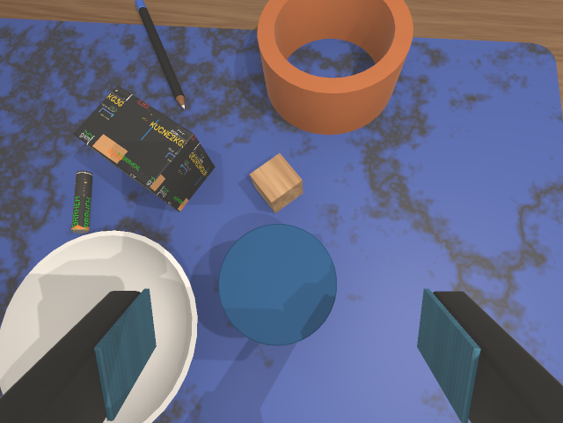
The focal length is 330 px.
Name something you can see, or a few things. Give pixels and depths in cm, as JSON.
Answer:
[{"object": "battery", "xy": [82, 202], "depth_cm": 23.0}, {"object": "cylinder", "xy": [277, 285], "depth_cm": 15.2}, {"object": "block", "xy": [277, 182], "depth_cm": 20.7}, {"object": "box", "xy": [147, 147], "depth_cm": 19.3}, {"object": "bowl", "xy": [81, 289], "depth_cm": 21.4}, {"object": "pen", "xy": [160, 53], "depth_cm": 26.4}]

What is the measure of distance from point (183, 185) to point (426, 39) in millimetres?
217

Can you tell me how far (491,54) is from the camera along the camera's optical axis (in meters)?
0.250

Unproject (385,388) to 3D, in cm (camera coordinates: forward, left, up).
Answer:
(19.1, -6.0, -10.2)

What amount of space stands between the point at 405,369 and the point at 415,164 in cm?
13.2

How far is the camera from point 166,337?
20.4 centimetres

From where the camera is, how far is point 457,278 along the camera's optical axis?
0.206 meters

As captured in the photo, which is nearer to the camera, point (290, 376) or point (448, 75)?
point (290, 376)

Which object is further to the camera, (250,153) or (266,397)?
(250,153)

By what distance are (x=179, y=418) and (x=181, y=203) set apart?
132mm

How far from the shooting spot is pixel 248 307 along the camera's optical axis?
0.494 feet

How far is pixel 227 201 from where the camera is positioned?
23.2 cm

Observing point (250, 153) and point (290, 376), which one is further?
point (250, 153)

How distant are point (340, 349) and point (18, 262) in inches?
8.92

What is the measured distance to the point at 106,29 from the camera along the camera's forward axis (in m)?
0.286

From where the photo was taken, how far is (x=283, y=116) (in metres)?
0.245

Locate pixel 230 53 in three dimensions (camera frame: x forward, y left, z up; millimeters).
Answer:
(269, 41, 129)

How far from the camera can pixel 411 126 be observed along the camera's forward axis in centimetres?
23.8
